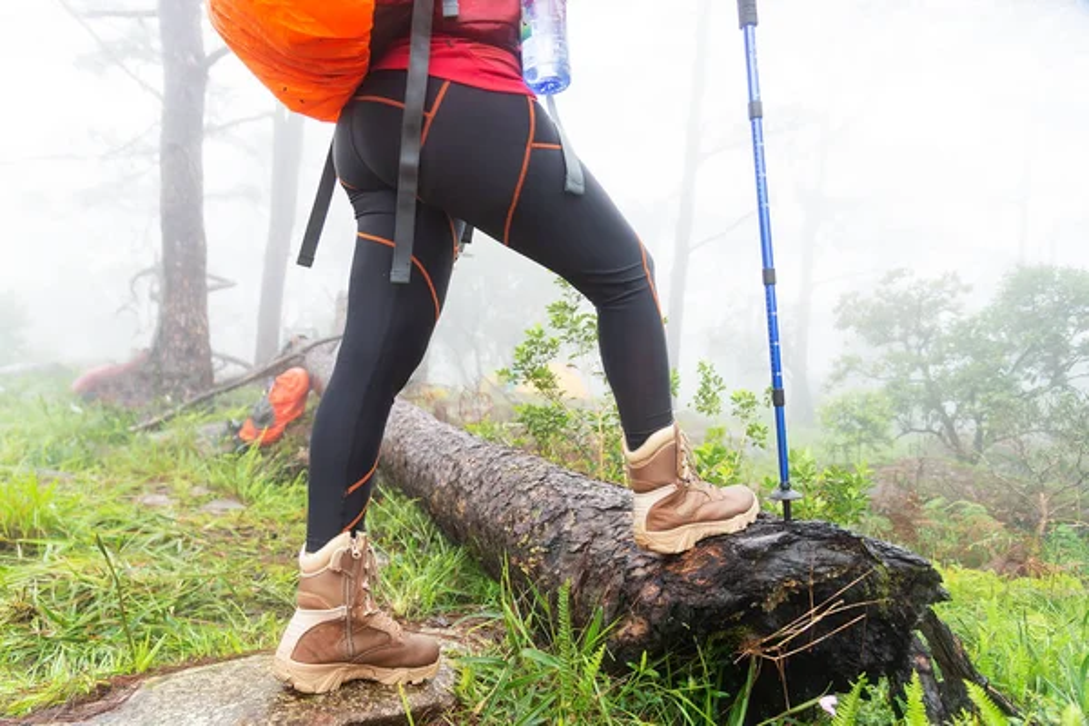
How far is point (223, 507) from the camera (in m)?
3.79
